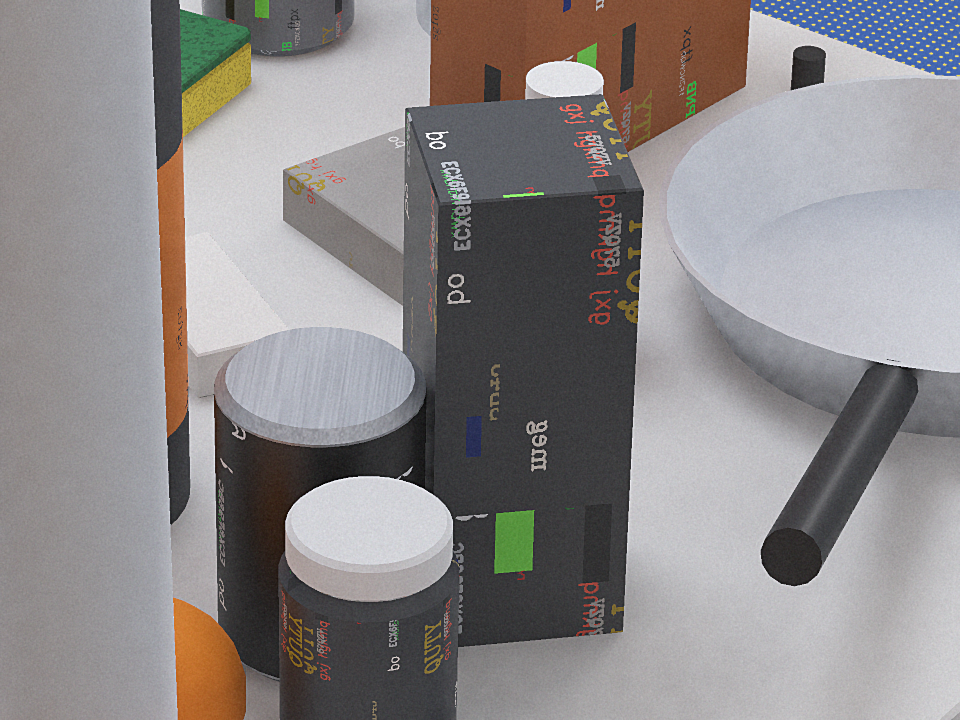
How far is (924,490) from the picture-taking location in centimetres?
155.8

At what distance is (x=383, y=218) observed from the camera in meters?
1.673

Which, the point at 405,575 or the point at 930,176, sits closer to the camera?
the point at 405,575

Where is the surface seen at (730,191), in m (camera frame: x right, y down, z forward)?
(0.105, -0.071, 1.705)

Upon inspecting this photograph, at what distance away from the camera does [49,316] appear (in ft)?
3.375

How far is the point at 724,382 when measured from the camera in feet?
5.316

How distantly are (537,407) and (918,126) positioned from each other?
38.9 cm

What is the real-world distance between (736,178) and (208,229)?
224mm

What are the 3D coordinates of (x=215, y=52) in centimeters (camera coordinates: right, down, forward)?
(-11.6, -13.5, 178.7)

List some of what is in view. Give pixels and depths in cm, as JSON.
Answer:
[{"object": "cap", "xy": [807, 66], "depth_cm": 181.2}, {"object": "jar", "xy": [368, 604], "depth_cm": 133.2}]

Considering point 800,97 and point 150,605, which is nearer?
point 150,605

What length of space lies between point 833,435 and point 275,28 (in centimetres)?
44.7

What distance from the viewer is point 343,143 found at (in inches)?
70.03

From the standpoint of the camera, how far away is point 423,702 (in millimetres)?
1356

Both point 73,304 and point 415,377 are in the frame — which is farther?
point 415,377

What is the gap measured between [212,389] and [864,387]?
261 mm

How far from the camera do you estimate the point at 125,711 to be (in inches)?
43.36

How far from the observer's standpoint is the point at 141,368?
105.1cm
